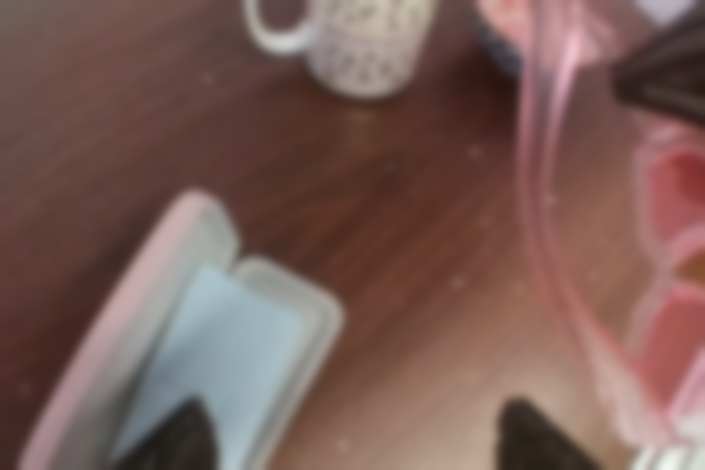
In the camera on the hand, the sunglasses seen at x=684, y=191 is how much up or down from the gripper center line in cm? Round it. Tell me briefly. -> Around 2cm up, I think.
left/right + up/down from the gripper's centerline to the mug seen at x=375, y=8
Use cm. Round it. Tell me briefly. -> That's 1cm right and 8cm up.
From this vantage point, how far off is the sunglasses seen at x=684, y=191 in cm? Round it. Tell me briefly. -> About 16cm from the camera.
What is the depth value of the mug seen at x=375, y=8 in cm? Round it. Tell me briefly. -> Maybe 25cm.
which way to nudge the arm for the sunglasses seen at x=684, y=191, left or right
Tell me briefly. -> Right!
